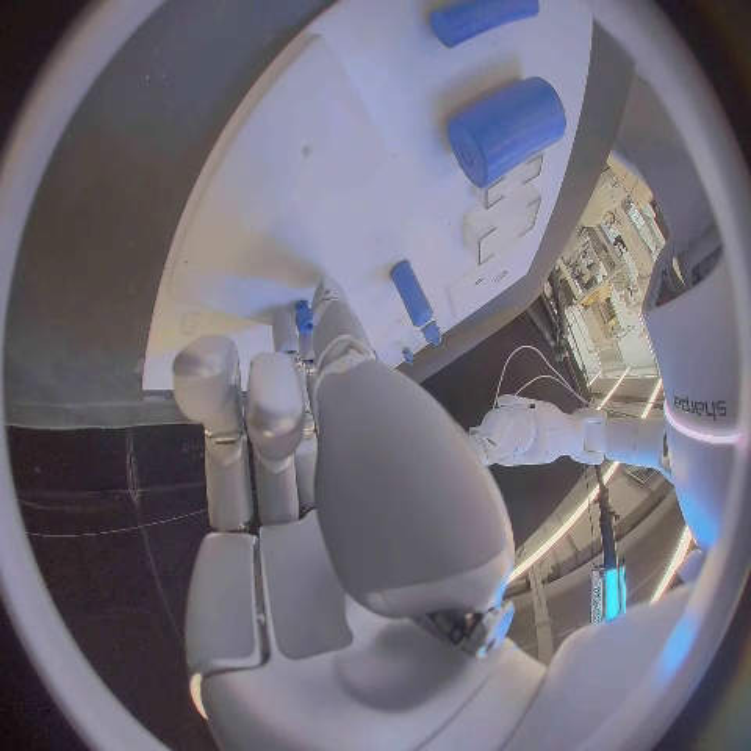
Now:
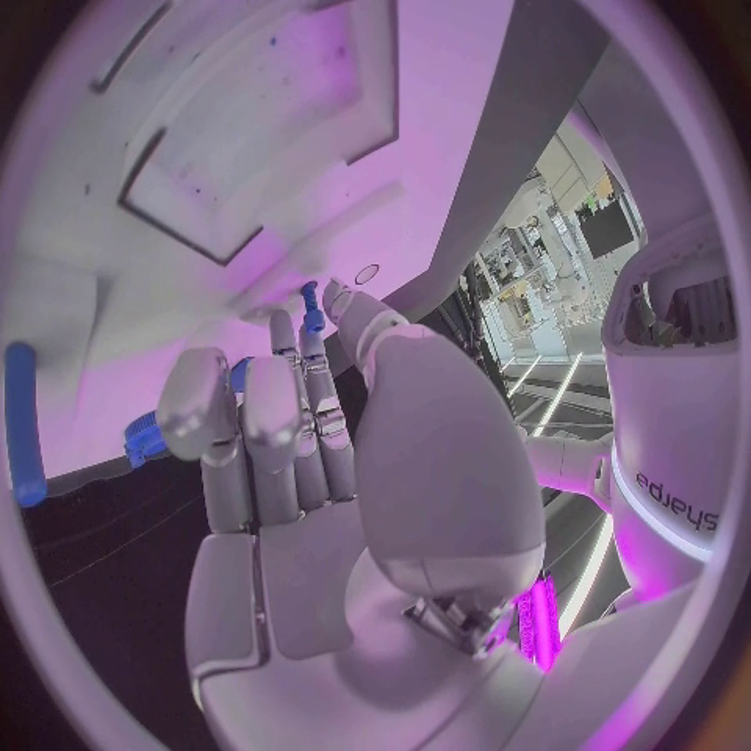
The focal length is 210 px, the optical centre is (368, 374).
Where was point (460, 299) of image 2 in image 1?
[546, 303]
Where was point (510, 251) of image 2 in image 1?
[592, 251]
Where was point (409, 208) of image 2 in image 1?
[523, 241]
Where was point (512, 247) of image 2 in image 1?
[593, 247]
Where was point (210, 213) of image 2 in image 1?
[487, 247]
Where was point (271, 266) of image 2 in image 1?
[471, 268]
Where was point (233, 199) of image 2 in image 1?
[493, 244]
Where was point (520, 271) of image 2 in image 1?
[603, 273]
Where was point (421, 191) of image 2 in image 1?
[529, 233]
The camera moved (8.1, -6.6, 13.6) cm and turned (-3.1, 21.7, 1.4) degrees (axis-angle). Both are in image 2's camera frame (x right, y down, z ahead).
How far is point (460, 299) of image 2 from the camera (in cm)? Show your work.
Same point in image 1: (546, 303)
Lens distortion: too large to triangulate
Depth by eye ≈ 69.7 cm
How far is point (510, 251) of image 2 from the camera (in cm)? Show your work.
Same point in image 1: (592, 251)
Lens distortion: too large to triangulate
Depth by eye ≈ 272.3 cm
